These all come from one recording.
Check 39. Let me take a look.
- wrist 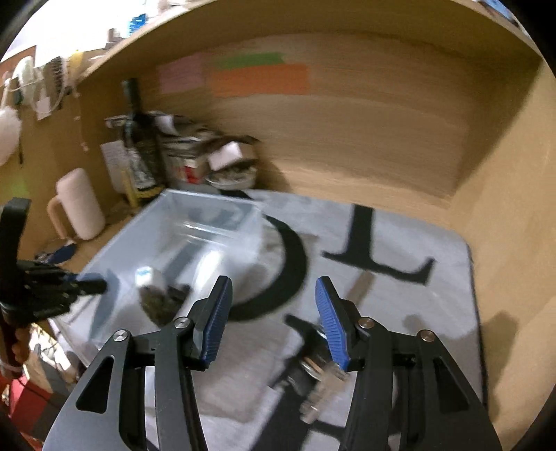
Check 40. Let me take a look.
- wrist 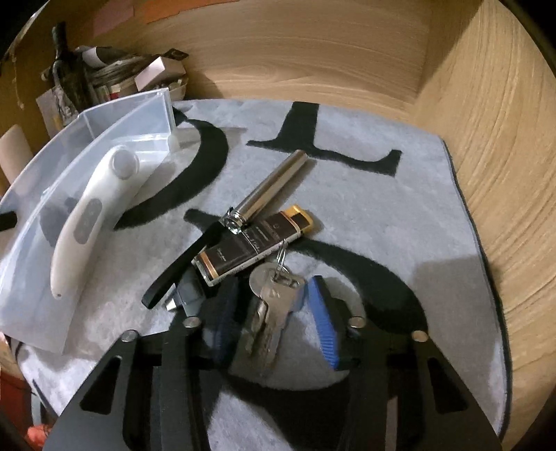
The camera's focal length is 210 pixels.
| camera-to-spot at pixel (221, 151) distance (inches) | 8 |
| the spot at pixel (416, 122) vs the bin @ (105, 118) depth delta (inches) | 3 |
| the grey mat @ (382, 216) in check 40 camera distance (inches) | 6 |
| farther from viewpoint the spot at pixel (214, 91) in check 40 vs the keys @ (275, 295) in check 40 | spot at pixel (214, 91) in check 40 |
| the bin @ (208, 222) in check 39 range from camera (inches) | 13 |
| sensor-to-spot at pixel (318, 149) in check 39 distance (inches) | 16 |
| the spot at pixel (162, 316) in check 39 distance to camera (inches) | 8 |
